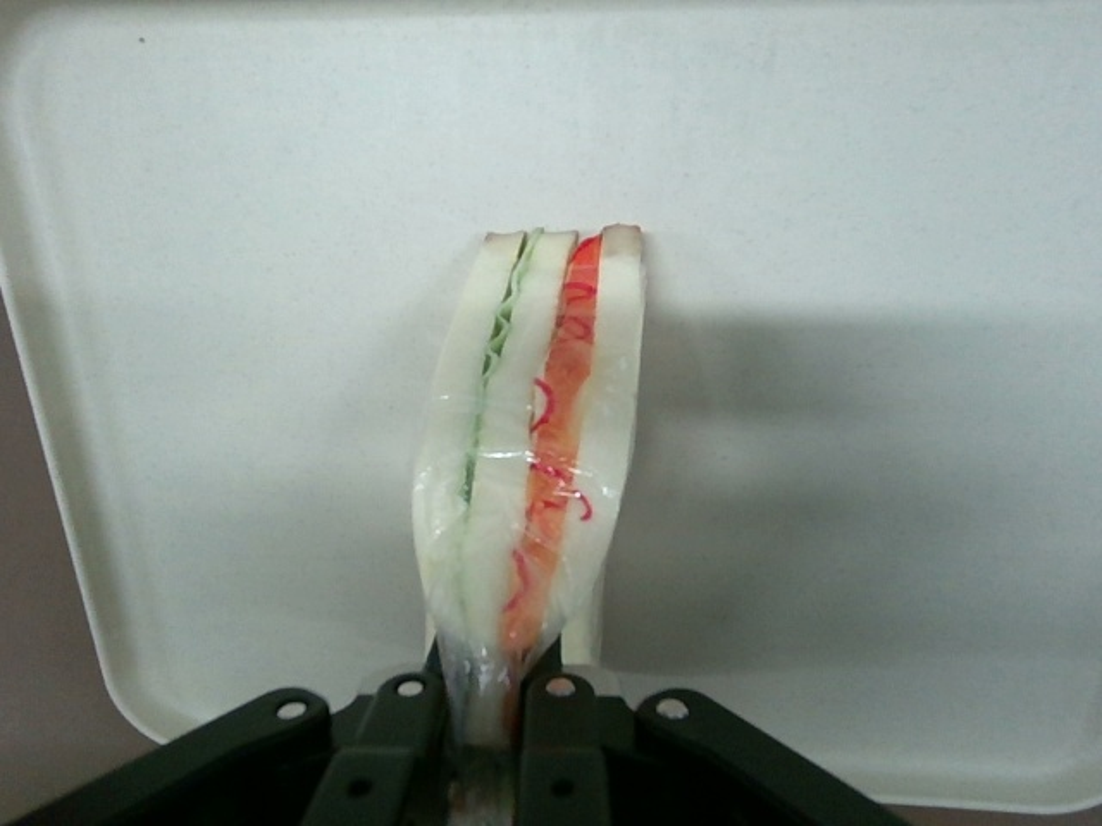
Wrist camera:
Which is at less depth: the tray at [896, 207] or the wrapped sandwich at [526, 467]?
Looks like the wrapped sandwich.
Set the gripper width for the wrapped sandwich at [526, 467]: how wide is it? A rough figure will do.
I'd put it at 4 centimetres.
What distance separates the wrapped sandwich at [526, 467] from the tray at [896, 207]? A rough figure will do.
Around 13 centimetres.
